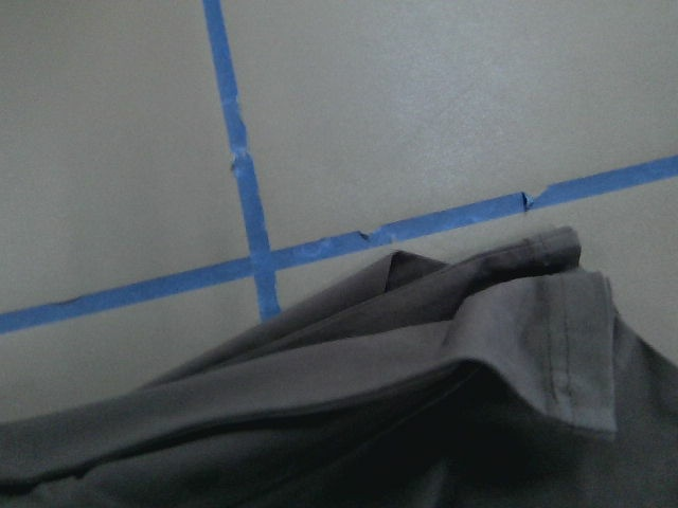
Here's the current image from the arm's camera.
Depth check: is the surface at (x=447, y=406) in front of the surface at (x=344, y=49) from the camera's point of view?
A: Yes
B: No
A
distance camera the surface at (x=610, y=125)
A: 2.9 inches
B: 9.3 inches
C: 5.2 inches
B
How far back from the lens is the surface at (x=428, y=364)?
A: 1.9 inches
B: 3.9 inches
C: 7.7 inches
C
Depth of the surface at (x=545, y=323) from the viewer?
A: 5.1 inches
B: 7.9 inches
C: 3.3 inches
B
Between the surface at (x=610, y=125) and the surface at (x=545, y=323), how far is it?
A: 4.3 inches
B: 6.5 inches
C: 9.9 inches
A
